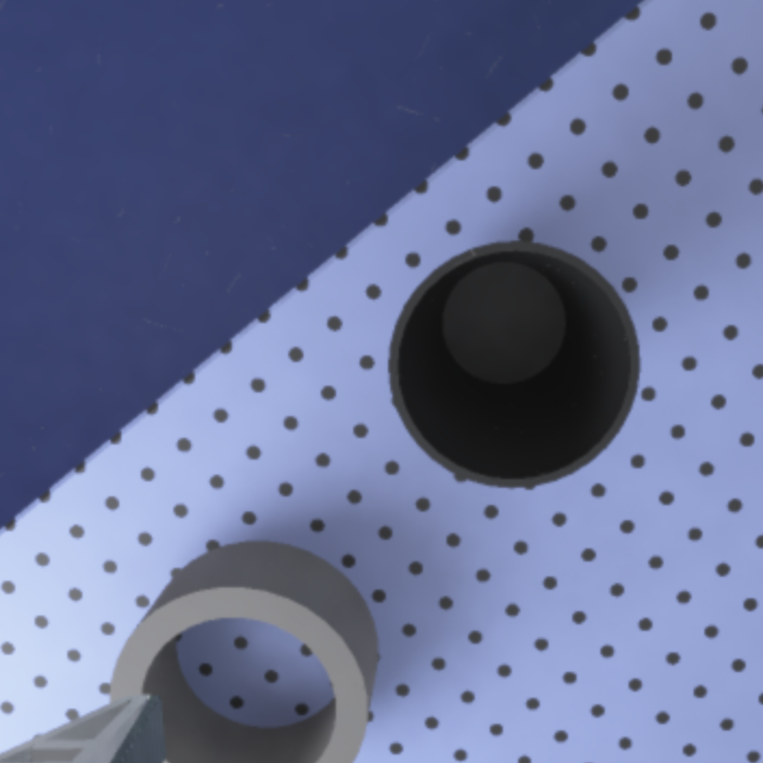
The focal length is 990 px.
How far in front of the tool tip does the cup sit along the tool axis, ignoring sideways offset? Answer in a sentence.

The along-axis distance from the fingertips to the cup works out to 284 millimetres.

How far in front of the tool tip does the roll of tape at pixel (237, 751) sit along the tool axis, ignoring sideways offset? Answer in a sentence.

The along-axis distance from the fingertips to the roll of tape works out to 270 millimetres.

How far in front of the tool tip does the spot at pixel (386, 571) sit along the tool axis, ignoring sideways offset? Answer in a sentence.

The along-axis distance from the fingertips to the spot at pixel (386, 571) works out to 289 millimetres.

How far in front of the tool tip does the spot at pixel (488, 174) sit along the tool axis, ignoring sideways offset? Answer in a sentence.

The along-axis distance from the fingertips to the spot at pixel (488, 174) works out to 287 millimetres.

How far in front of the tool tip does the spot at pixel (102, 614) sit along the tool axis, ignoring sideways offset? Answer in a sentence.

The along-axis distance from the fingertips to the spot at pixel (102, 614) works out to 289 millimetres.

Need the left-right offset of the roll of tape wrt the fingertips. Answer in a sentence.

The off-center distance of the roll of tape from the gripper centerline is 108 millimetres left.

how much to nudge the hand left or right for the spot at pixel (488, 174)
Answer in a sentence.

Laterally, the spot at pixel (488, 174) lies away from the gripper tips by 2 millimetres left.

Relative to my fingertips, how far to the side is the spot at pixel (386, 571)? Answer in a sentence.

Measured left/right from the fingertips, the spot at pixel (386, 571) sits 45 millimetres left.

